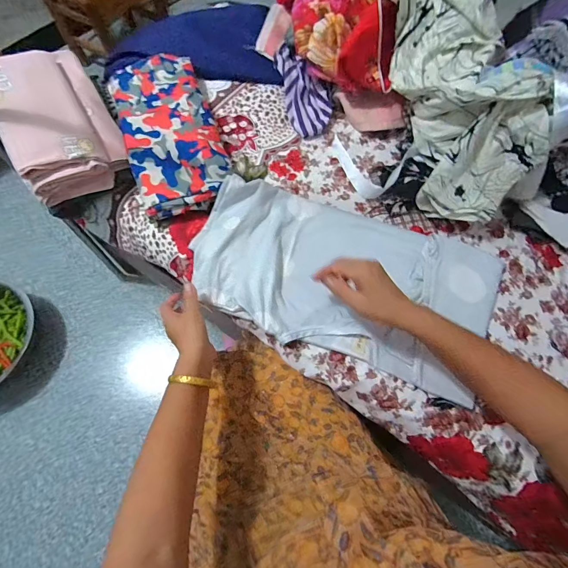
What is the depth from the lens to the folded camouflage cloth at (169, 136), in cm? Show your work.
Edge pixels: (149, 56), (197, 210)
Actual span parallel to the image plane ≈ 28.1 cm
Span in the image = √((197 − 149)² + (210 − 56)²) = 161 px
Focal length ≈ 330 px
Depth = focal length × actual span ÷ span in the image = 330 × 28.1 ÷ 161 = 57.6 cm
